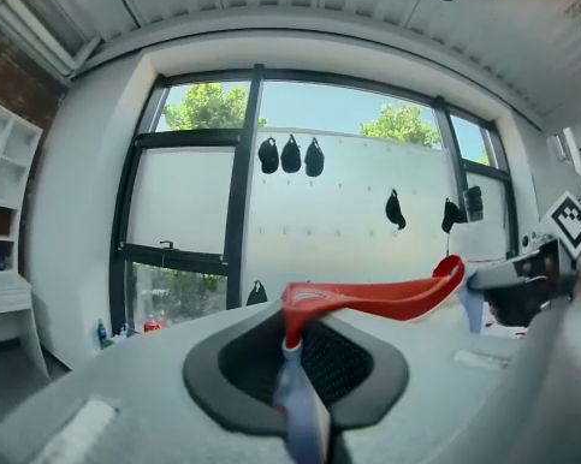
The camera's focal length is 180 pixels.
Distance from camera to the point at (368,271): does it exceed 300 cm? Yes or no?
No.
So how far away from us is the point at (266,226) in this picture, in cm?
112.5 cm.
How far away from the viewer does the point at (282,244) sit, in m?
1.123 m.
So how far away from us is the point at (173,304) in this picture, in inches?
43.8 in.
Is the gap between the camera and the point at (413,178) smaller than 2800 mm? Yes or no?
Yes.
